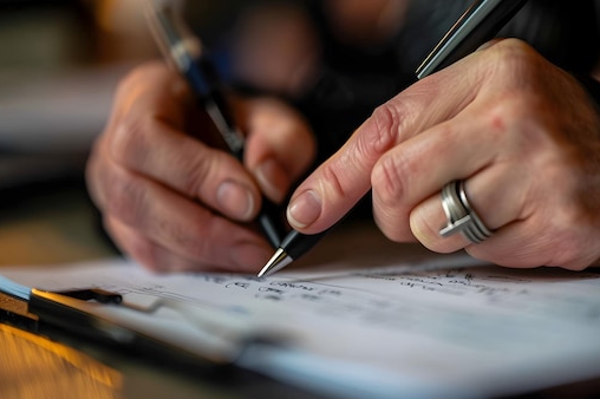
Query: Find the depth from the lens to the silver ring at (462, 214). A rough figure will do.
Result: 33 cm.
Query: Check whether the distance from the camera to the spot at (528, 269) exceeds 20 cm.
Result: Yes.
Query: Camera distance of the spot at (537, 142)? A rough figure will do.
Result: 32 cm.
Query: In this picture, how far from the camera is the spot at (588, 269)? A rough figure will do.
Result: 35 cm.
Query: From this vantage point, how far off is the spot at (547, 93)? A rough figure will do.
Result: 32 cm.
